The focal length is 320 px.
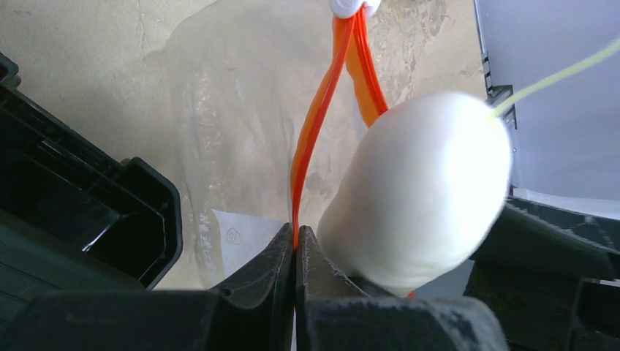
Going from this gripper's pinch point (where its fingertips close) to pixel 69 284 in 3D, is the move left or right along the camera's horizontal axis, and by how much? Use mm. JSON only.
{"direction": "left", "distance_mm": 103}

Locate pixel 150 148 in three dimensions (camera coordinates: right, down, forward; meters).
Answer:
(-0.157, -0.028, 0.301)

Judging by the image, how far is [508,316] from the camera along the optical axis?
0.152m

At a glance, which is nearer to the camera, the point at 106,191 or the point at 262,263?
the point at 262,263

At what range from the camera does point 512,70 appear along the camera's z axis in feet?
1.981

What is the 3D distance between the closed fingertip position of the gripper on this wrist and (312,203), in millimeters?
270

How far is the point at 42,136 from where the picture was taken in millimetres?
178

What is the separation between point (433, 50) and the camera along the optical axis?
492 mm

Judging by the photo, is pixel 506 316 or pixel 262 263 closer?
pixel 262 263

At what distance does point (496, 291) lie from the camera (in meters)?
0.162

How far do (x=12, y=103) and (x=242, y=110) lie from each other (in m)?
0.198

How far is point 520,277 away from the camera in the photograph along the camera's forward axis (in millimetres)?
159

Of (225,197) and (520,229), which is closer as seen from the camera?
(520,229)

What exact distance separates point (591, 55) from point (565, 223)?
0.546 metres

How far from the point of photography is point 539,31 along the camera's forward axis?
1.757 feet

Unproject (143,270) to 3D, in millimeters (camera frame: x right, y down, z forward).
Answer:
(-121, 67, 222)

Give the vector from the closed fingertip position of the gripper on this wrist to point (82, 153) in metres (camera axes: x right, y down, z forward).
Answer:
(-0.134, -0.038, 0.043)

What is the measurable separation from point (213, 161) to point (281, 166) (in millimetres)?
80

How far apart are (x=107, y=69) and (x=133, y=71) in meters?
0.020

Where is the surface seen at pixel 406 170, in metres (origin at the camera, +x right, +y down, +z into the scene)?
(0.033, -0.002, 0.112)

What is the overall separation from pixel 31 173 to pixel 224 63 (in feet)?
0.620

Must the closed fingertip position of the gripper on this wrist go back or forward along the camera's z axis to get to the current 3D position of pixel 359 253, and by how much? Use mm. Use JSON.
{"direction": "back", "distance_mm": 27}

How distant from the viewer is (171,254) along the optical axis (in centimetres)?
22.8

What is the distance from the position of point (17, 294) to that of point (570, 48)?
0.721m

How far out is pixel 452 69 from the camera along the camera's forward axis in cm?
52.7

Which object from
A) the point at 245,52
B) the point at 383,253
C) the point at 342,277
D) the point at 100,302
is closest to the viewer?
the point at 100,302

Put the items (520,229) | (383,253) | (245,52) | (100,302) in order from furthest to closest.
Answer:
(245,52) → (520,229) → (383,253) → (100,302)
